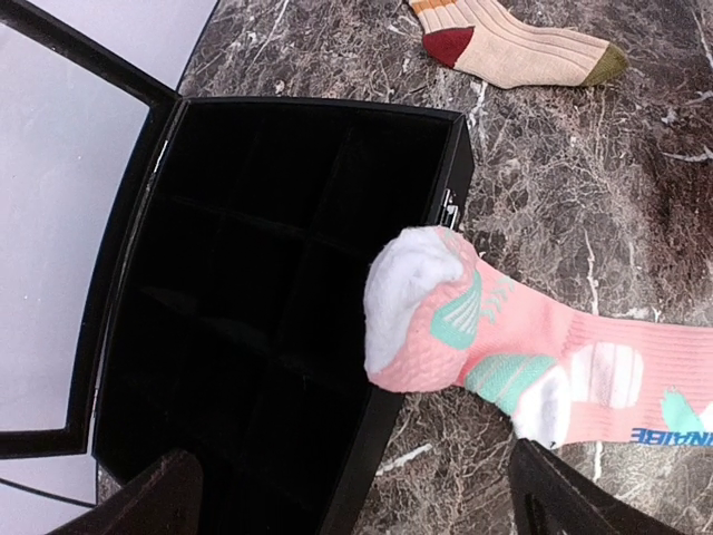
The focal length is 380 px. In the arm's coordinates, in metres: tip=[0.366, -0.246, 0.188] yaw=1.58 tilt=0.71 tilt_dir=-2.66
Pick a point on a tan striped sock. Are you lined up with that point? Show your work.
Tan striped sock: pixel (474, 36)
Spot straight below the gripper: (446, 392)
Offset right in the image ≈ 0.055 m
Offset up in the image ≈ 0.286 m
Image right, in the arm's axes = (cos(yaw), sin(yaw)) = (cos(1.58), sin(1.58)) = (-0.009, 1.000)
Image up, in the arm's axes = (-sin(yaw), cos(yaw)) = (-1.000, -0.009)
Move = offset right · image right + offset up · image up = 0.055 · (-0.009, 1.000) + 0.286 · (-1.000, -0.009) = (-0.286, 0.052) m
New position = tip + move = (0.366, -0.246) + (-0.286, 0.052) = (0.080, -0.194) m
Length of the move = √((-0.286)² + 0.052²) = 0.291 m
Lined up (within 0.02 m)? 0.291 ≥ 0.02, so no
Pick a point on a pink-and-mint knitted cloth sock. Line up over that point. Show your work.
Pink-and-mint knitted cloth sock: pixel (575, 376)
Spot straight below the gripper: (446, 392)
Offset right in the image ≈ 0.089 m
Offset up in the image ≈ 0.007 m
Image right, in the arm's axes = (cos(yaw), sin(yaw)) = (cos(1.58), sin(1.58)) = (-0.009, 1.000)
Image up, in the arm's axes = (-sin(yaw), cos(yaw)) = (-1.000, -0.009)
Move = offset right · image right + offset up · image up = 0.089 · (-0.009, 1.000) + 0.007 · (-1.000, -0.009) = (-0.008, 0.089) m
New position = tip + move = (0.366, -0.246) + (-0.008, 0.089) = (0.358, -0.157) m
Length of the move = √((-0.008)² + 0.089²) = 0.089 m
Lined up before moving (within 0.02 m)? 0.089 ≥ 0.02, so no
